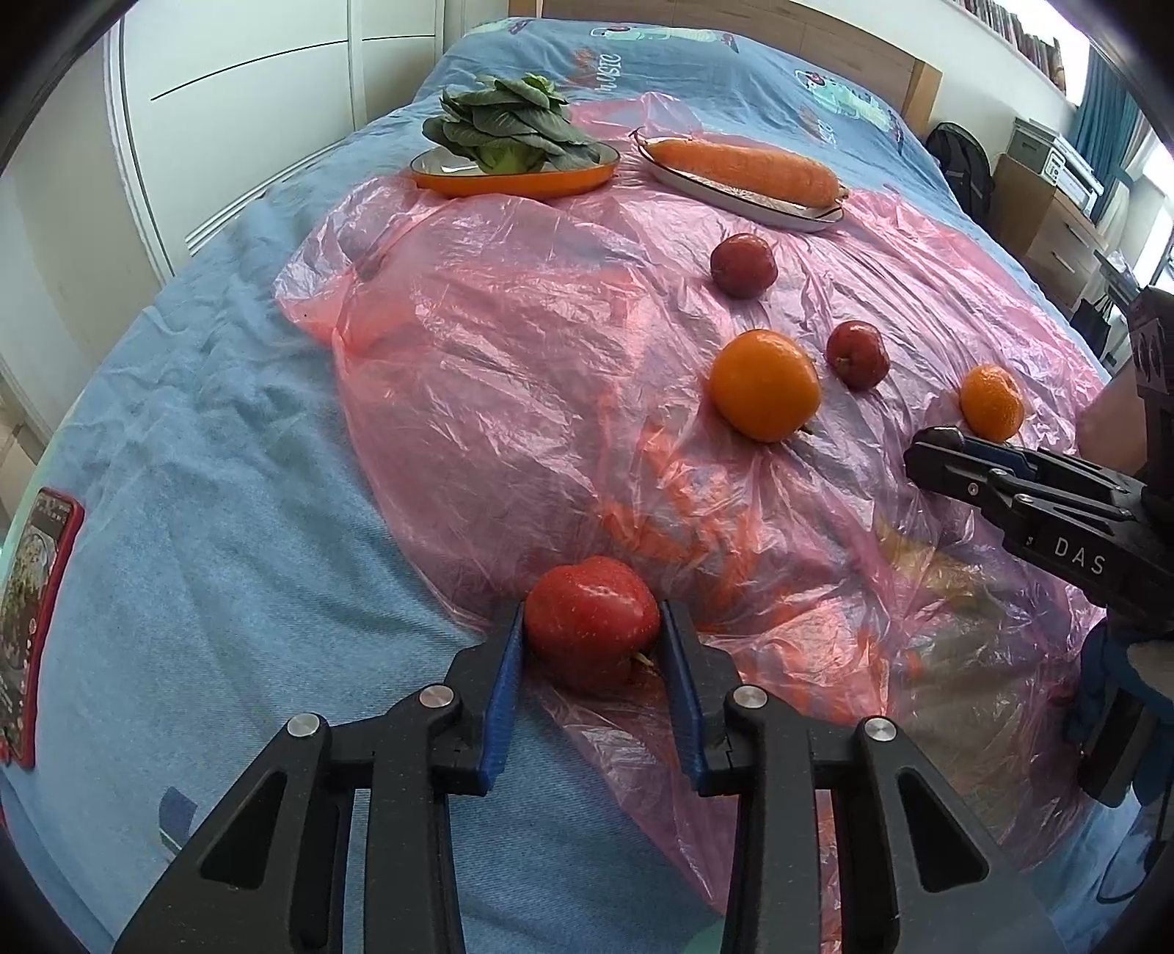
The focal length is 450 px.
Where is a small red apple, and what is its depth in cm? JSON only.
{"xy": [591, 615], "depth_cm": 10.1}
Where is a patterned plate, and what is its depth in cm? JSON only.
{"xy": [748, 205], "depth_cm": 26.4}
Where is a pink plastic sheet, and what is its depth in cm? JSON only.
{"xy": [529, 382], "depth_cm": 14.2}
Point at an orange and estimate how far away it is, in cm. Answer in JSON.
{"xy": [765, 382], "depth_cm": 14.0}
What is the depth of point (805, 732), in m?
0.065
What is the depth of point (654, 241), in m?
0.208
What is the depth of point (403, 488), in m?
0.123
